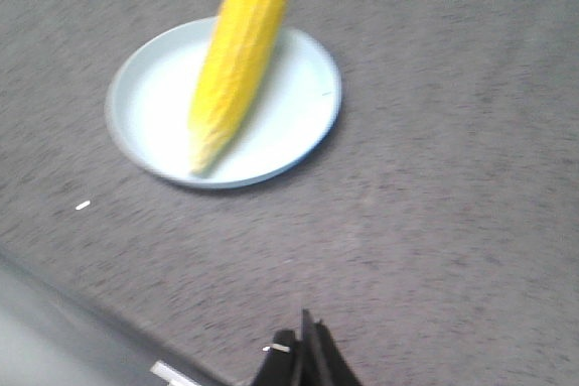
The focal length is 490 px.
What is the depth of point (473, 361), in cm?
31.2
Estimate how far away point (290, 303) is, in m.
0.33
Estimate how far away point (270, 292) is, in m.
0.33
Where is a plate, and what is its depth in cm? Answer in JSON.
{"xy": [296, 105], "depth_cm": 41.9}
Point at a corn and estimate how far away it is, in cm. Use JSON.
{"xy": [248, 25], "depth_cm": 38.6}
